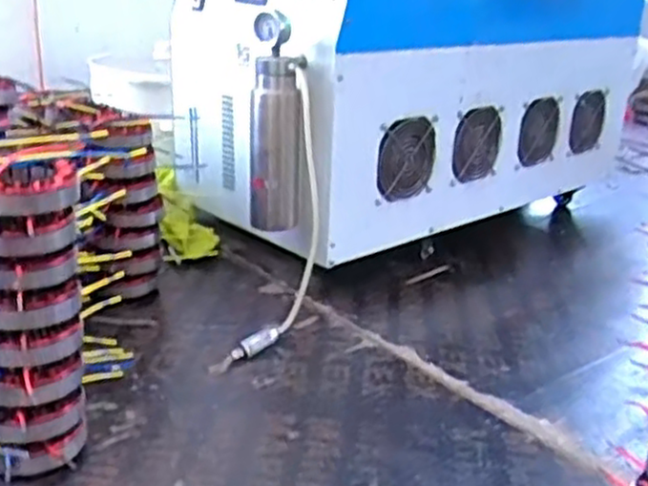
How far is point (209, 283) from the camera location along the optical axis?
3.373 ft

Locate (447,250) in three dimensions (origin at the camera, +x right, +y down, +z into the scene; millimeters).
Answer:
(195, 12, 1200)

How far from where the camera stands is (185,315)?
950mm

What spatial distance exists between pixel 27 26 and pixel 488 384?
1120 millimetres

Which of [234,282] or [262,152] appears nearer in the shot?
[262,152]

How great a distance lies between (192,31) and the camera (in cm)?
109.0

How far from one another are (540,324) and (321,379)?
0.316m

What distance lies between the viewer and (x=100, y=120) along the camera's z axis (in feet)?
2.979

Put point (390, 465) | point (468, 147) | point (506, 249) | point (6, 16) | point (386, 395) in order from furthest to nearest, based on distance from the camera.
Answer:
point (6, 16) > point (506, 249) > point (468, 147) > point (386, 395) > point (390, 465)

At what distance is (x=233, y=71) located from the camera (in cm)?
103.9

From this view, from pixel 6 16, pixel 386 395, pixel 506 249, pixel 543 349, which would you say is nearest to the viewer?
pixel 386 395

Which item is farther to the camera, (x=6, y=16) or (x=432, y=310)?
(x=6, y=16)

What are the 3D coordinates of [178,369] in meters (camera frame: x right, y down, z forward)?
(-0.154, 0.134, 0.824)

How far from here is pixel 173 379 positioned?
0.802 meters

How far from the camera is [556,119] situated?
1.246 metres

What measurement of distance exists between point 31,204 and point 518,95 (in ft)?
2.599

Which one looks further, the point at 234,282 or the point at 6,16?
the point at 6,16

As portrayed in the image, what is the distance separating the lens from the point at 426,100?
1.007 m

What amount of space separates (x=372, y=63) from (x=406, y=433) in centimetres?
44.4

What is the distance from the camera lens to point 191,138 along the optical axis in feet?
3.741

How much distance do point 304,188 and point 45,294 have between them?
0.403 meters

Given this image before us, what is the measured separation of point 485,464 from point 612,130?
0.930 meters

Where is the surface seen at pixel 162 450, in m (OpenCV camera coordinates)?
(-0.144, 0.185, 0.695)
